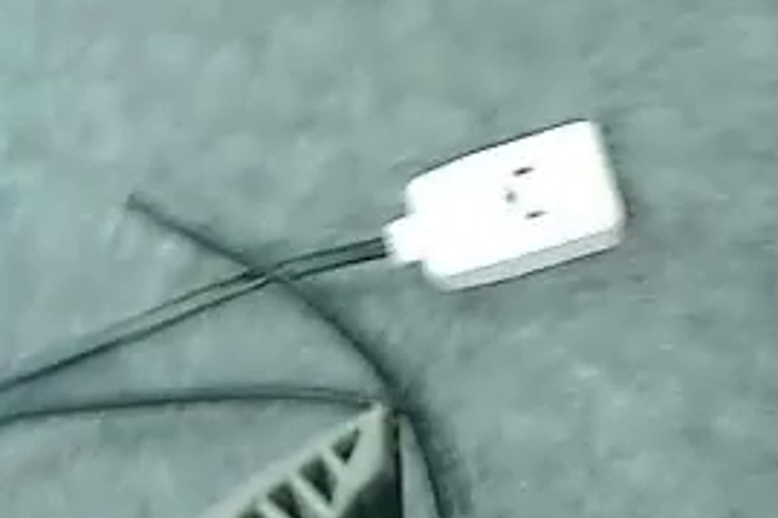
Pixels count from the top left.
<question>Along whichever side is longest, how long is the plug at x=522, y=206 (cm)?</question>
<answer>6.0 centimetres</answer>
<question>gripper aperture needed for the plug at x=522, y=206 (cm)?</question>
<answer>3.3 centimetres</answer>
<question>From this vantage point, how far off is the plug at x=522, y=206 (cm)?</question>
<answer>32.1 centimetres</answer>
